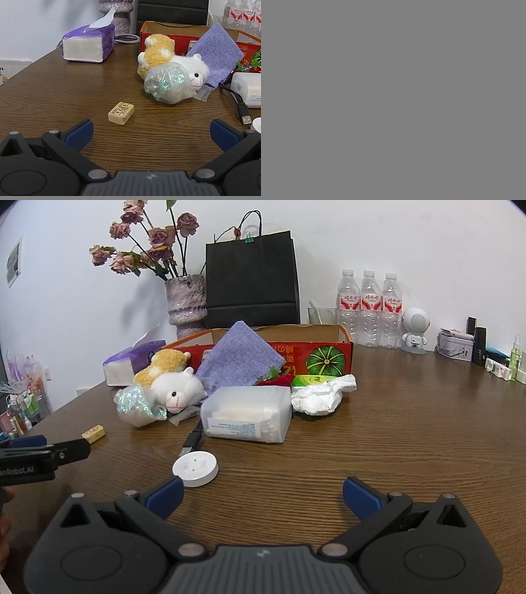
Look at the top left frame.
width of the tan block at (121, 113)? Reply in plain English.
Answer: The width across the tan block at (121, 113) works out to 2.5 centimeters.
